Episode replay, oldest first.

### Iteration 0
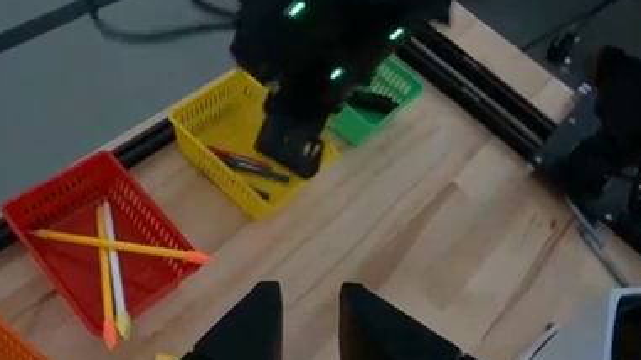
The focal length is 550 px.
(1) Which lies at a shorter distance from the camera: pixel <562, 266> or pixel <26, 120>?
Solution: Pixel <562, 266>.
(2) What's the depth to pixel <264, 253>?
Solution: 563 mm.
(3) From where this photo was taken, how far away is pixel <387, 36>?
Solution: 403 mm.

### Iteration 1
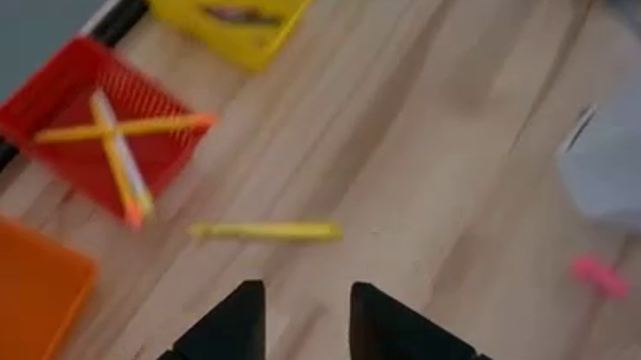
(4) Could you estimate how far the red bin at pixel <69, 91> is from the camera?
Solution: 491 mm.
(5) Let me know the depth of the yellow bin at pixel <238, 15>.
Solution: 569 mm.
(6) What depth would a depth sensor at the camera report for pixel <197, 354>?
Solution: 71 mm.

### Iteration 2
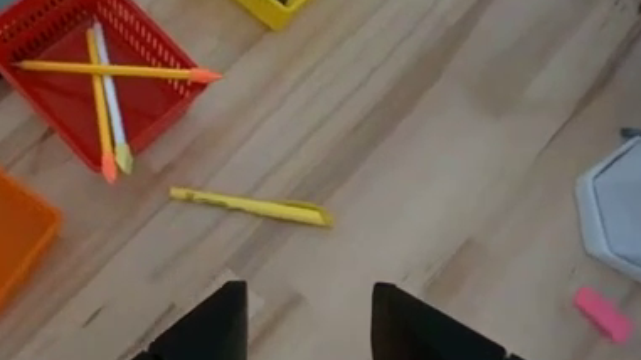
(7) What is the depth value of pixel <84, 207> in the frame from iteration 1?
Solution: 470 mm.
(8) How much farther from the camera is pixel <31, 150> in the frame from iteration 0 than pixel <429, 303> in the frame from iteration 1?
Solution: 955 mm.
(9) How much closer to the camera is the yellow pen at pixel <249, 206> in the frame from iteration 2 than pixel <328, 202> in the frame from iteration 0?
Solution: 176 mm.
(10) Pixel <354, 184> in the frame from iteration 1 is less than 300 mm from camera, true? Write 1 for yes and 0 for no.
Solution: 0
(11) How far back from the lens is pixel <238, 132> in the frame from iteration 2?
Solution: 471 mm.
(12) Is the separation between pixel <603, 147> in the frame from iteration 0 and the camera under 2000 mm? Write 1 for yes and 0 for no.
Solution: 1
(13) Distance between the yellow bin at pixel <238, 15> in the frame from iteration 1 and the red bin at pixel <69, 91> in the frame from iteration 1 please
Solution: 187 mm.
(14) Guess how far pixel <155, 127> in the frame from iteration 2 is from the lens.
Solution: 404 mm.
